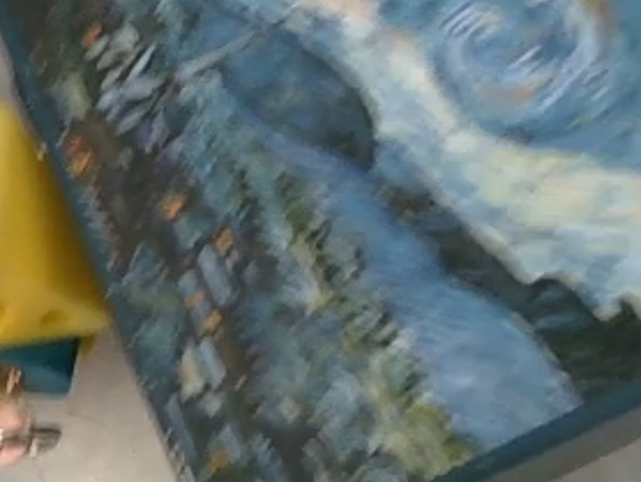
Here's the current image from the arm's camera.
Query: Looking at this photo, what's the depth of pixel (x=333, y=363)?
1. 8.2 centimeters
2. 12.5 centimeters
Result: 2.
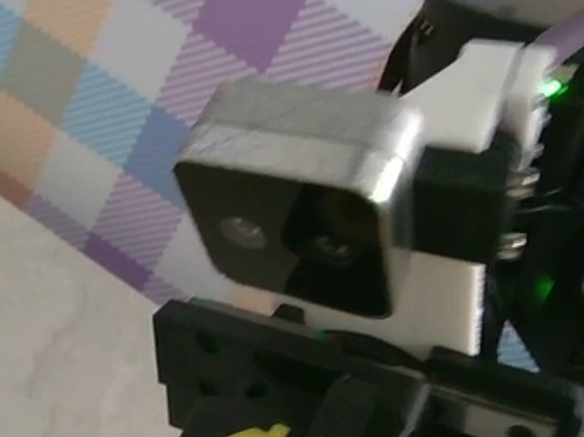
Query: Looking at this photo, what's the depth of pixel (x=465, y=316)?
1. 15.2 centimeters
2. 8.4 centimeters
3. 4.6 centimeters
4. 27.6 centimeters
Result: 1.
